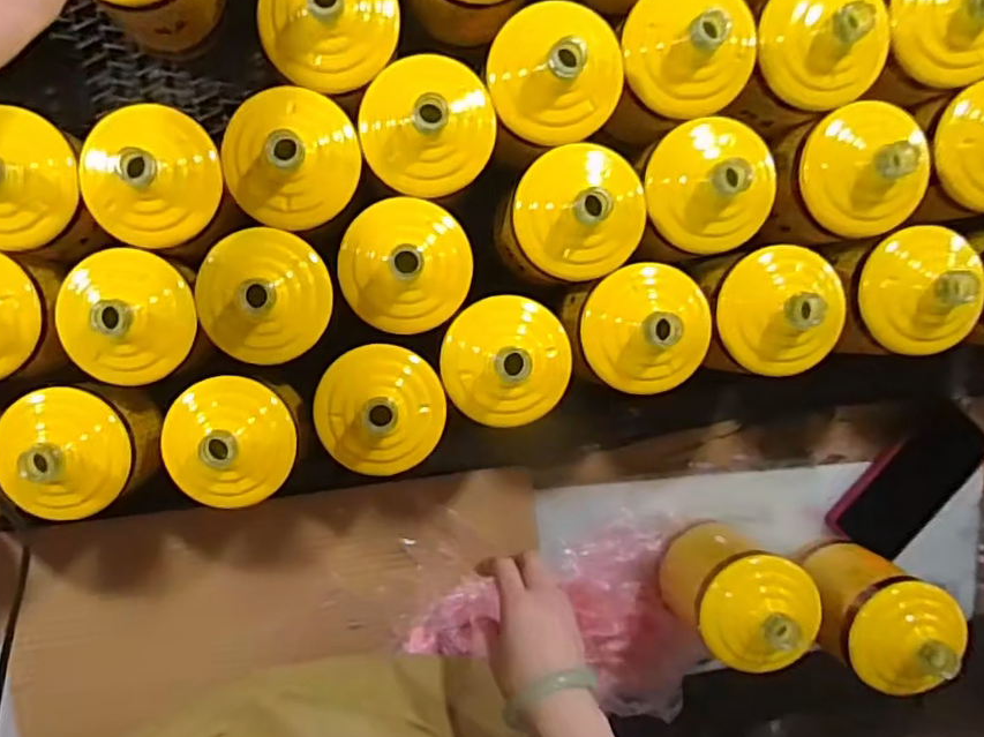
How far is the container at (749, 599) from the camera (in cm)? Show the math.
Edge pixels: (659, 561), (816, 642)
True size: about 15.7 cm
Apparent size = sqrt((816 - 659)^2 + (642 - 561)^2) = 177 px
Focal length: about 690 px
Distance from the camera = focal length * true size / apparent size = 690 * 15.7 / 177 = 61.2 cm
